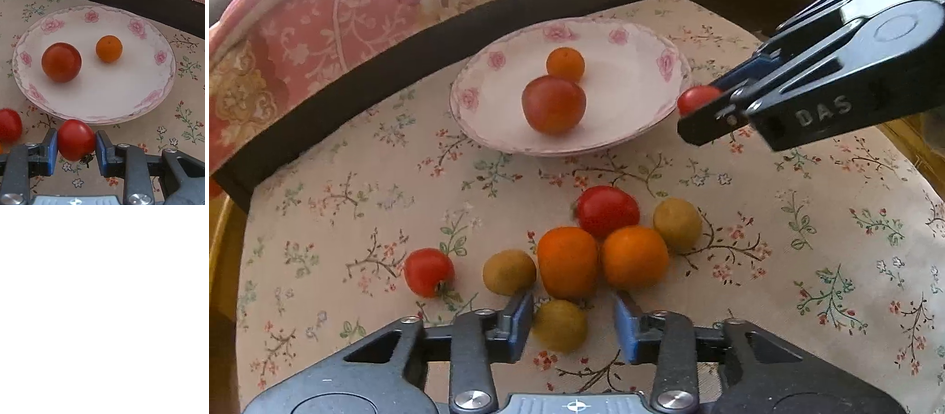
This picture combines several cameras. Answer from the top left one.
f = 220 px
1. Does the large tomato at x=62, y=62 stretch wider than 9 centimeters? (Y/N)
N.
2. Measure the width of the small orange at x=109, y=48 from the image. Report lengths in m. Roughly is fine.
About 0.03 meters across.
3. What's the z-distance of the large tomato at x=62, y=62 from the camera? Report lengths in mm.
It's roughly 223 millimeters from the lens.
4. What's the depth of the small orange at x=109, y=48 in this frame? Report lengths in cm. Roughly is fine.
I'd estimate 25 centimeters.
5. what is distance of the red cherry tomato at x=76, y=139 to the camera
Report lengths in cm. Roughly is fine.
13 centimeters or so.
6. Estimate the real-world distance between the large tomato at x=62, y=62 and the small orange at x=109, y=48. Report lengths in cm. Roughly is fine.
6 centimeters
